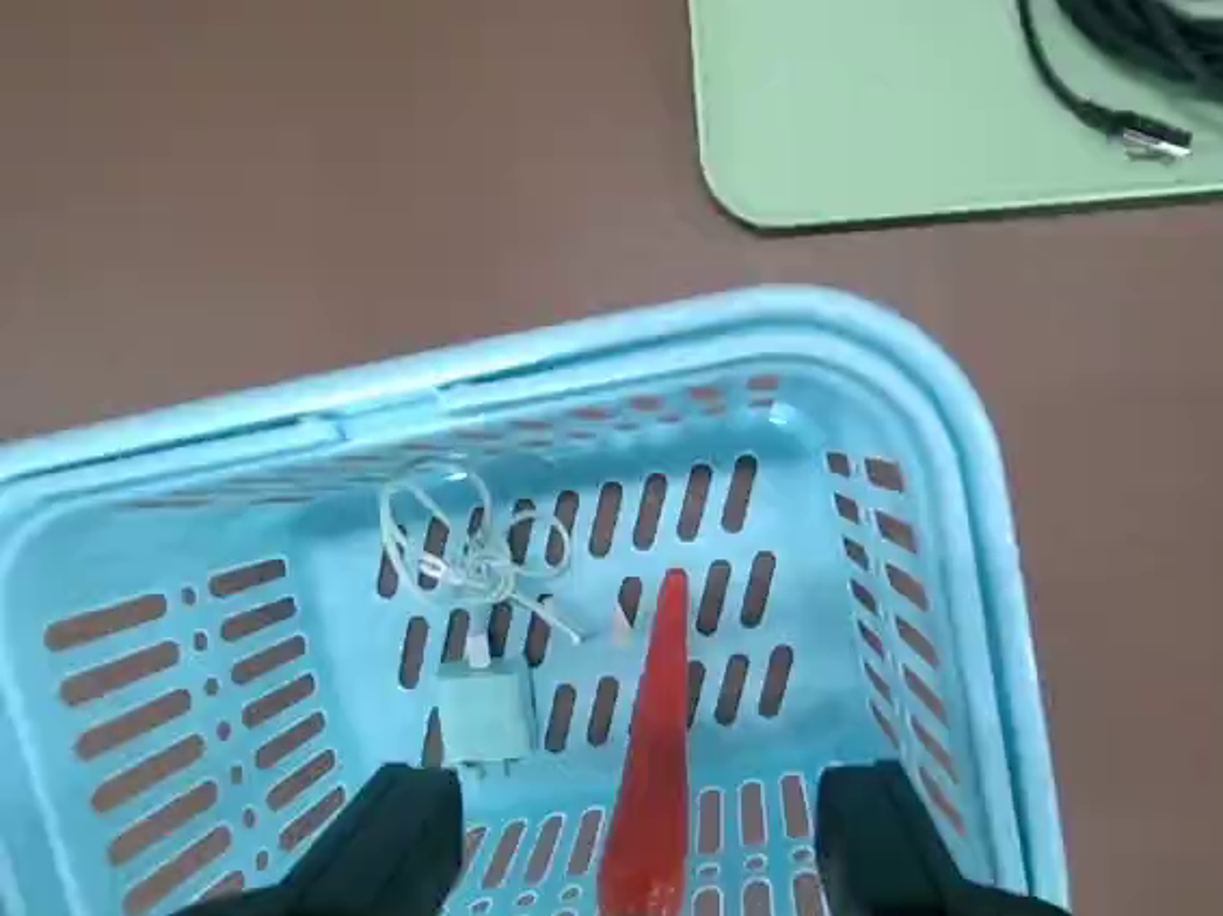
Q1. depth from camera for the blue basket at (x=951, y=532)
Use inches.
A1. Measured from the camera, the blue basket at (x=951, y=532) is 8.7 inches away.

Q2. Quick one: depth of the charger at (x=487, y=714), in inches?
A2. The estimated depth of the charger at (x=487, y=714) from the camera is 15.5 inches.

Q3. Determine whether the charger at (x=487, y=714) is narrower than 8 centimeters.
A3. Yes

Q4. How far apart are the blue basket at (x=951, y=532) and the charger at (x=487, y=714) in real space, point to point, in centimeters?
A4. The segment joining the blue basket at (x=951, y=532) and the charger at (x=487, y=714) has a length of 25.5 centimeters.

